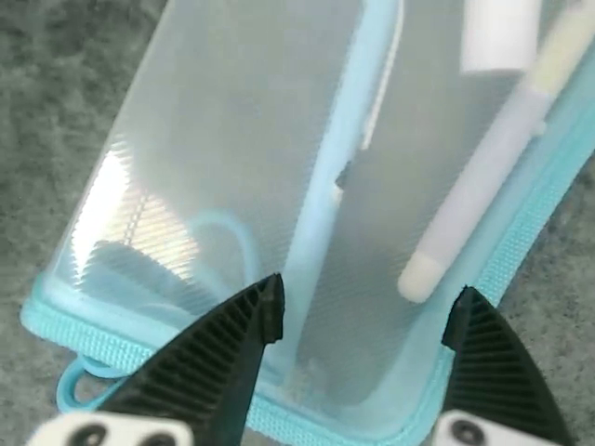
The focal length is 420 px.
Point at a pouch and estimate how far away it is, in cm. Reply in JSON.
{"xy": [231, 138], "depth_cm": 13.2}
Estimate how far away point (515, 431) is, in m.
0.075
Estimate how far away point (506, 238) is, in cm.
14.3
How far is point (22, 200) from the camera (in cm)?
13.2
